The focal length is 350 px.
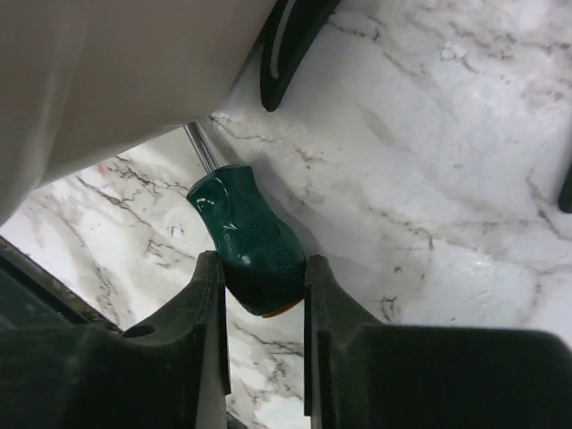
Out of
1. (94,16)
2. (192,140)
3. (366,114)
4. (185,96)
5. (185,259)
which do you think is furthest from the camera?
(185,259)

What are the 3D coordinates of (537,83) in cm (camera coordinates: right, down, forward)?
(7.9, -4.2, 11.0)

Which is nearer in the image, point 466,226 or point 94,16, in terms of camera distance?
point 94,16

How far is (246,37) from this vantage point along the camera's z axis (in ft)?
0.364

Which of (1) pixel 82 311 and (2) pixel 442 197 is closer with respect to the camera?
(2) pixel 442 197

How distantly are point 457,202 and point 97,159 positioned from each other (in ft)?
0.386

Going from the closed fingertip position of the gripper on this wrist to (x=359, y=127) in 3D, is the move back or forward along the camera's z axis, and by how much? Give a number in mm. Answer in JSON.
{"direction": "back", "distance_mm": 18}

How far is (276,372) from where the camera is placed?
186 mm

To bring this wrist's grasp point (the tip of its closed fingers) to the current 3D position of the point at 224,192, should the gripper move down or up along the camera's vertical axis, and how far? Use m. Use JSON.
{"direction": "up", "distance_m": 0.029}

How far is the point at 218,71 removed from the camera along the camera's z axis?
0.110 metres

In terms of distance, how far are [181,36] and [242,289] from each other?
0.081 m

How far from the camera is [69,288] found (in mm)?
216

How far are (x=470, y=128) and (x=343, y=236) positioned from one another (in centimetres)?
6.2

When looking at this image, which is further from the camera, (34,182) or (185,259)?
(185,259)

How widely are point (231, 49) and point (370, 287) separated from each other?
0.108m

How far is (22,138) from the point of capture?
50mm

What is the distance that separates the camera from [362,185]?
13.8cm

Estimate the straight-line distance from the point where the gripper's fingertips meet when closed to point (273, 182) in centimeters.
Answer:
3.4

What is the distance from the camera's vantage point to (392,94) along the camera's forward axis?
12.4 cm

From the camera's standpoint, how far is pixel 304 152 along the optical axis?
0.141 m

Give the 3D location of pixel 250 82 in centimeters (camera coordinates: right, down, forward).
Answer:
(-1.5, -5.2, 13.7)

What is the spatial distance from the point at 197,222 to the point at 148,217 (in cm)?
2.8

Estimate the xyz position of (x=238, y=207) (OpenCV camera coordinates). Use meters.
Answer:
(-0.019, -0.003, 0.136)

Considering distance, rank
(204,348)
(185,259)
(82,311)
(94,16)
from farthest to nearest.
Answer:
(82,311)
(185,259)
(204,348)
(94,16)

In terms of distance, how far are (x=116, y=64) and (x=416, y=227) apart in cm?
11.5

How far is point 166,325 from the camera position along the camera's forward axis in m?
0.076

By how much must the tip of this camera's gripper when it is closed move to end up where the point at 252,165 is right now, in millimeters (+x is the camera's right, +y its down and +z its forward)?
(-9, -41, 0)
